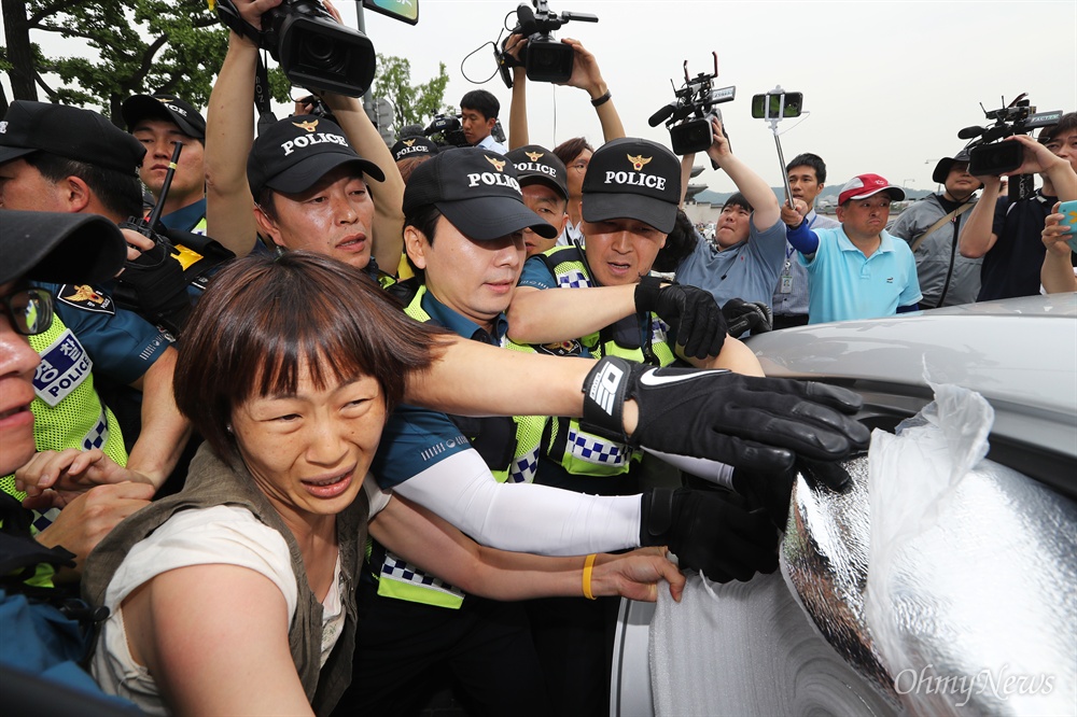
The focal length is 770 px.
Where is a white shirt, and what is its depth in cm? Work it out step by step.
Location: (205, 550)
Edge pixels: (97, 643), (379, 490)
Size in the image = √((379 - 97)² + (643 - 490)²) = 321 px
Physical size ≈ 28.6 cm
Depth = focal length × physical size / size in the image = 770 × 28.6 / 321 = 68.6 cm
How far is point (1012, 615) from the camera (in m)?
0.534
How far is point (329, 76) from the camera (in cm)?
124.9
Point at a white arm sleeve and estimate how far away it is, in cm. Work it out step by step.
Location: (522, 510)
Edge pixels: (395, 487), (639, 536)
Size in the image = √((639 - 395)² + (536 - 487)²) = 249 px
Physical size ≈ 29.3 cm
Depth = focal length × physical size / size in the image = 770 × 29.3 / 249 = 90.6 cm
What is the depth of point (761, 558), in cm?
79.1
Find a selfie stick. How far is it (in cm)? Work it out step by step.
Location: (779, 142)
Edge pixels: (773, 88), (789, 208)
Size in the image = √((789 - 773)² + (208 - 88)²) = 121 px
Physical size ≈ 36.5 cm
Depth = focal length × physical size / size in the image = 770 × 36.5 / 121 = 232.3 cm
